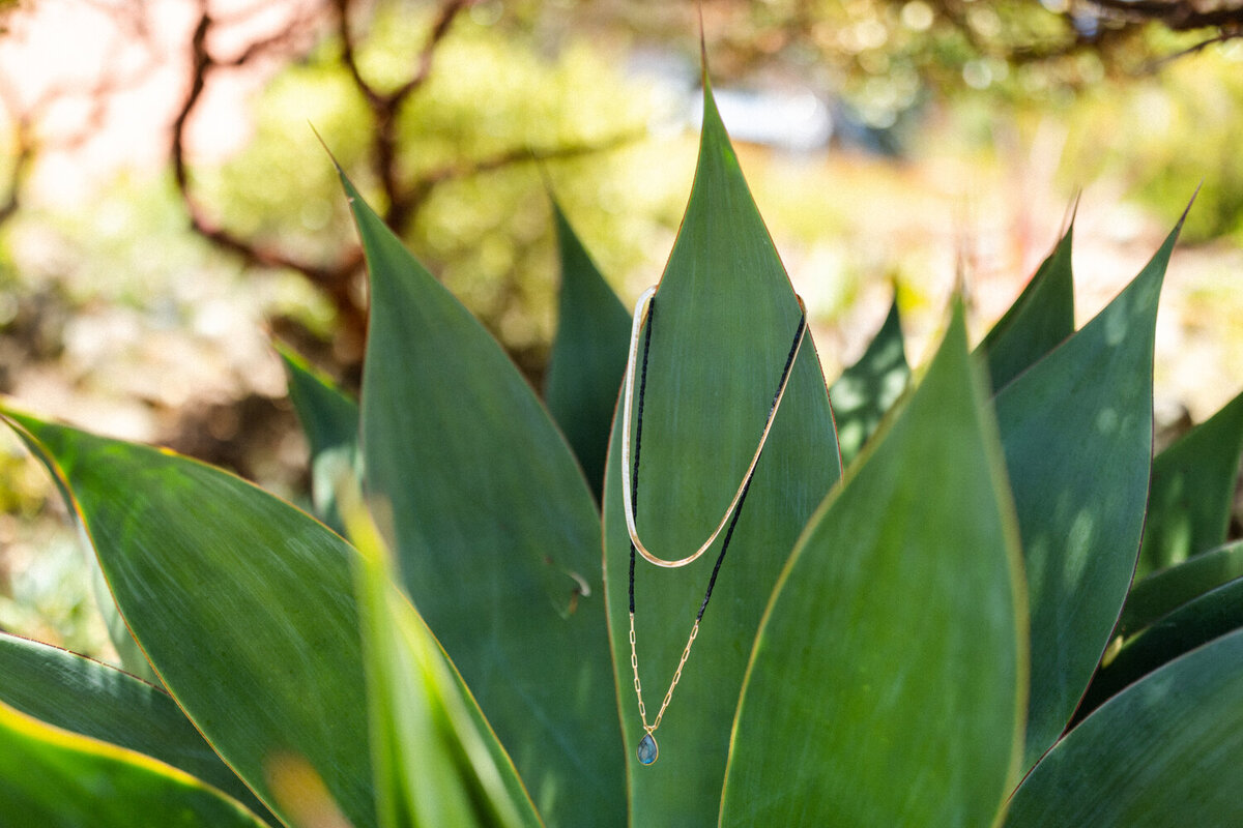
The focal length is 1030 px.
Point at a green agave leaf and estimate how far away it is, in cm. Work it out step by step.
Location: (1081, 488)
Edge pixels: (1030, 764), (1175, 231)
Size in pixels = sqrt((1175 - 1030)^2 + (764 - 231)^2) = 552 px
Actual size ≈ 26.0 cm
Distance = focal length * actual size / size in pixels = 1030 * 26.0 / 552 = 48.5 cm
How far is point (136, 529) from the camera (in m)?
0.398
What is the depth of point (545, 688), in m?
0.552
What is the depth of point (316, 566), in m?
0.413
